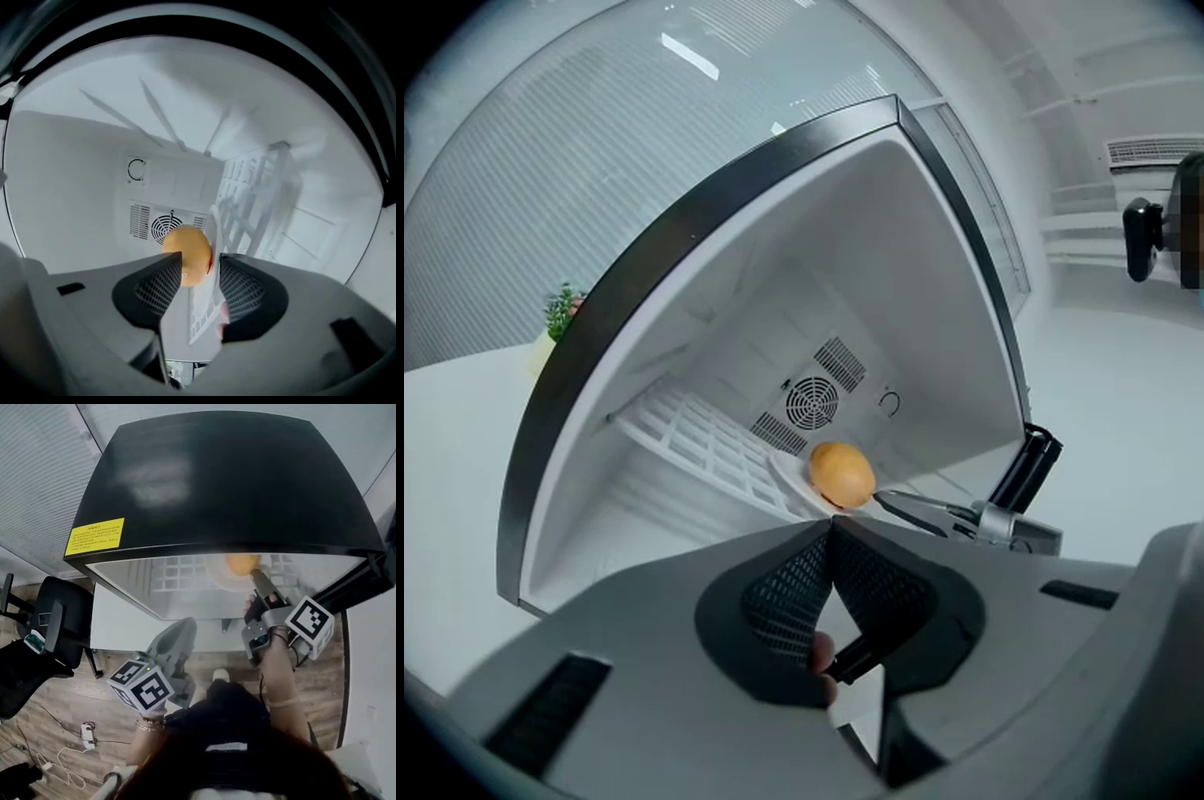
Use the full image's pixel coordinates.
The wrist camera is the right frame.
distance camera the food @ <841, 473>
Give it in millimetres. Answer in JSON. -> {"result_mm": 244}
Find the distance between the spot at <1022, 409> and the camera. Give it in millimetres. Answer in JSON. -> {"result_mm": 205}
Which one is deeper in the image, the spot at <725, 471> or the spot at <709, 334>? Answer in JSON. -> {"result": "spot at <709, 334>"}
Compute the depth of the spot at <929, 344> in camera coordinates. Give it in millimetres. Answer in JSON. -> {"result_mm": 244}
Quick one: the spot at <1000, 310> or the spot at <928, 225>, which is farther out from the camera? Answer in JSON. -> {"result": "spot at <1000, 310>"}
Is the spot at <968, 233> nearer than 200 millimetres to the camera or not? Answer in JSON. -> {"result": true}
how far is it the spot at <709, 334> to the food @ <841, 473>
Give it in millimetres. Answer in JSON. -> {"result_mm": 226}
